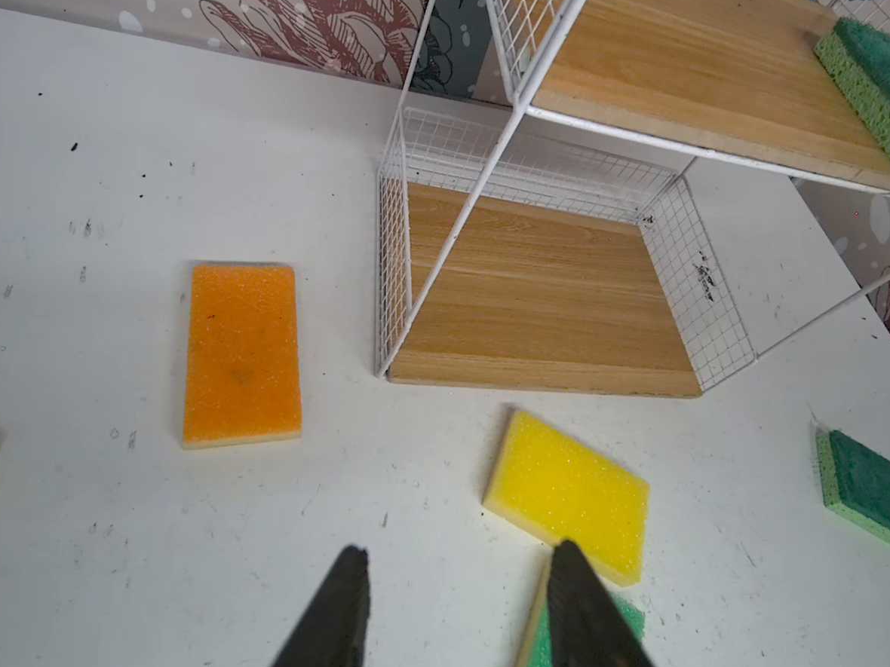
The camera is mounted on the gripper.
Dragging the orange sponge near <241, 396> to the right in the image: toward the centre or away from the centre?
toward the centre

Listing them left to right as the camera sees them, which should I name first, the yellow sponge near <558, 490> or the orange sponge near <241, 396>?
the orange sponge

